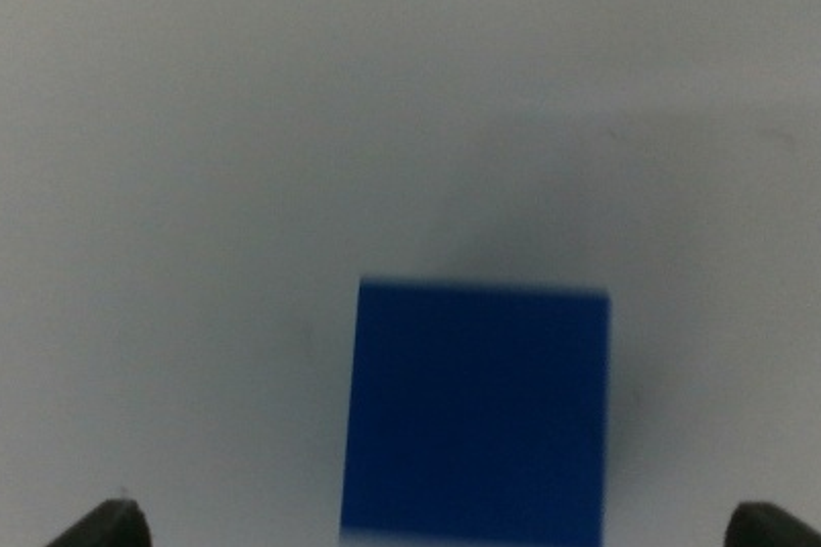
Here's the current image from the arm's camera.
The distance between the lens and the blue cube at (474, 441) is 182 mm.
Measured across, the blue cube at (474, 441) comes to 50 mm.
